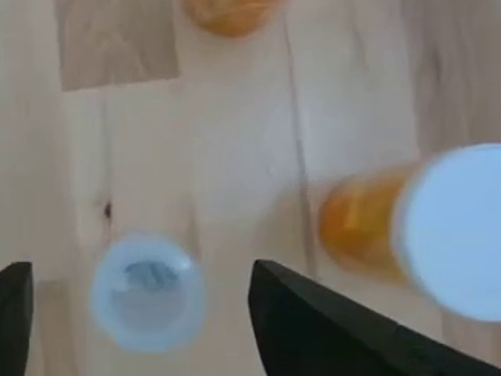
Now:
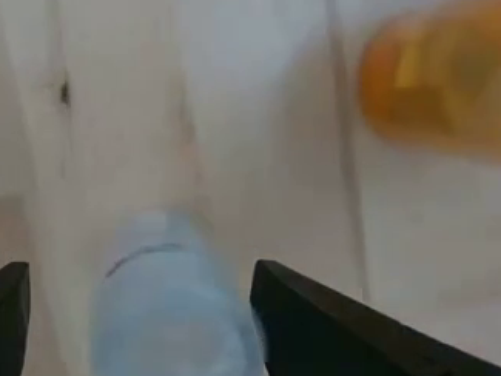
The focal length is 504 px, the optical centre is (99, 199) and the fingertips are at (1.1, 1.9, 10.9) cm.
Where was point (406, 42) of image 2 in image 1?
[352, 198]
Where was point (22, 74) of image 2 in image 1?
[78, 193]
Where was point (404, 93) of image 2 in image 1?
[348, 233]
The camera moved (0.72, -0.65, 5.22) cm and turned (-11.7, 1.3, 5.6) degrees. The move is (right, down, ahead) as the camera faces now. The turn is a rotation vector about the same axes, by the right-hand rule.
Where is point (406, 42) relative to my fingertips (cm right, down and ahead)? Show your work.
In image 1: (352, 198)
Lens distortion: small
Without the rotation = (352, 198) rotated by (11.7, -1.3, -5.6) degrees = (338, 69)
Parallax in x = 338 - 406 = -68 px
Pixels from centre = 338 - 99 = 239 px
Depth = (focal length * move right - pixels from centre * move ahead) / parallax = (504 * 0.72 - 239 * 5.22) / (-68) = (362.88 - 1247.58) / (-68) = -884.7 / (-68) = 13.0 cm
Right of the camera = (x - centre x) * depth / focal length = (406 - 99) * 13.0 / 504 = 7.9 cm
Down from the camera = (y - centre y) * depth / focal length = (42 - 199) * 13.0 / 504 = -4.0 cm
From the fingertips = (right, down, depth) - fingertips = (7.9, -4.0, 13.0) - (1.1, 1.9, 10.9) = (6.8, -5.9, 2.1) cm
Would the fingertips close on that exact spot? no
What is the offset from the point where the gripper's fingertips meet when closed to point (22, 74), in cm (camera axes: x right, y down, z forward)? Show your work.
In image 1: (78, 193)
Lens distortion: small
Without the rotation = (78, 193) rotated by (11.7, -1.3, -5.6) degrees = (60, 91)
Parallax in x = 60 - 22 = 38 px
Pixels from centre = 60 - 99 = -39 px
Depth = (focal length * move right - pixels from centre * move ahead) / parallax = (504 * 0.72 - (-39) * 5.22) / 38 = (362.88 - (-203.58)) / 38 = 566.46 / 38 = 14.9 cm
Right of the camera = (x - centre x) * depth / focal length = (22 - 99) * 14.9 / 504 = -2.3 cm
Down from the camera = (y - centre y) * depth / focal length = (74 - 199) * 14.9 / 504 = -3.7 cm
From the fingertips = (right, down, depth) - fingertips = (-2.3, -3.7, 14.9) - (1.1, 1.9, 10.9) = (-3.4, -5.6, 4.0) cm
Would the fingertips close on that exact spot? no
